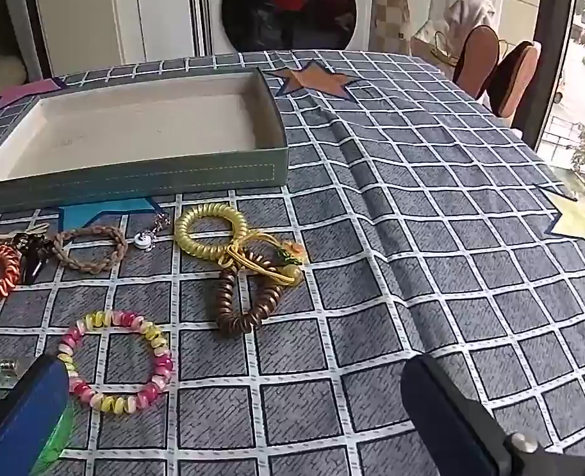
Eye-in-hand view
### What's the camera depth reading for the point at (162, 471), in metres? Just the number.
0.153

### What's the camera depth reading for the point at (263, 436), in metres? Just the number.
0.175

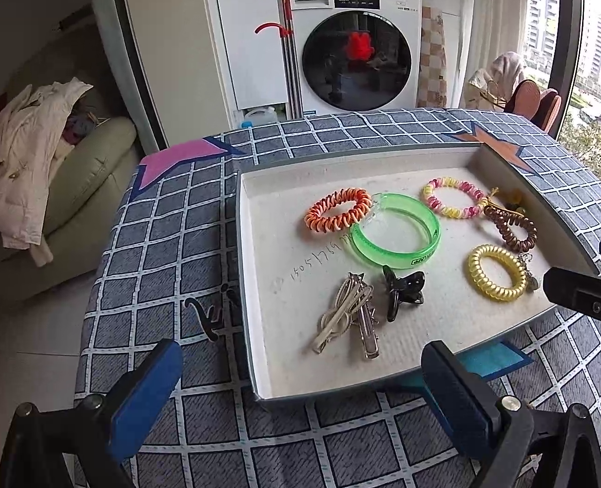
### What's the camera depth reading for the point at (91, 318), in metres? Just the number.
0.202

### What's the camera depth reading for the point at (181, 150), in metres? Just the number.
0.392

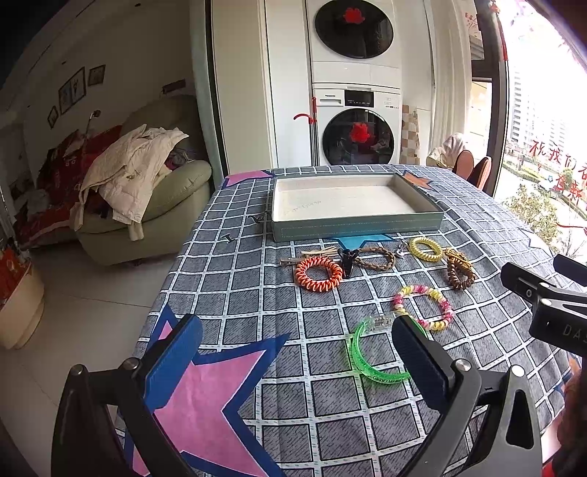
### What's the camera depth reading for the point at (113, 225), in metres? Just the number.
0.882

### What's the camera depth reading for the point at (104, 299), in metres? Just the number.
0.974

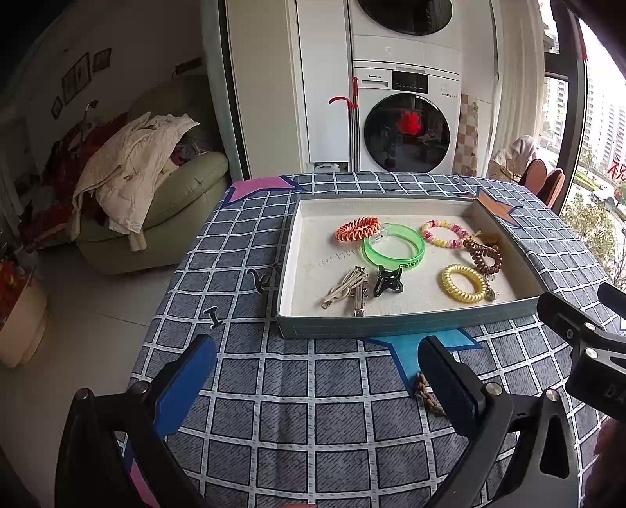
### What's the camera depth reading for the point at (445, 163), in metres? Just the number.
1.182

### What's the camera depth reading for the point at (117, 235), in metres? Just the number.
0.801

